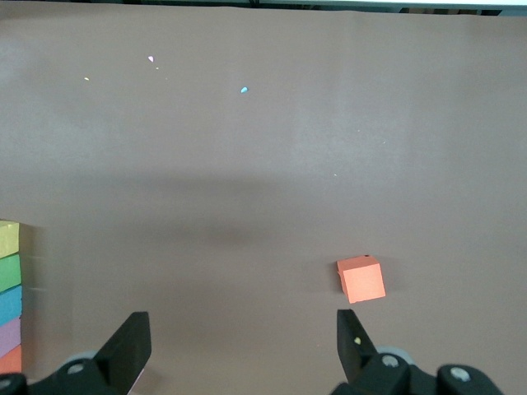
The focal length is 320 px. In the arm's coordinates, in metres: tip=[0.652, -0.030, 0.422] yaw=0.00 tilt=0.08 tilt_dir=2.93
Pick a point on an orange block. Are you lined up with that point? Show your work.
Orange block: pixel (359, 271)
Where the gripper would land: (275, 208)
Error right in the picture: about 0.140 m
Error up in the picture: about -0.101 m
Picture right, in the arm's axes = (cos(yaw), sin(yaw)) = (cos(0.00), sin(0.00)) = (1.000, 0.000)
Picture up, in the arm's axes = (-sin(yaw), cos(yaw)) = (0.000, 1.000)
Move = error right * picture right + error up * picture up = 0.140 * (1.000, 0.000) + (-0.101) * (0.000, 1.000) = (0.140, -0.101) m
New position = tip + move = (0.652, -0.030) + (0.140, -0.101) = (0.792, -0.131) m
Length of the move = sqrt(0.140^2 + (-0.101)^2) = 0.173 m
Lined up (within 0.02 m)? 0.173 >= 0.02, so no
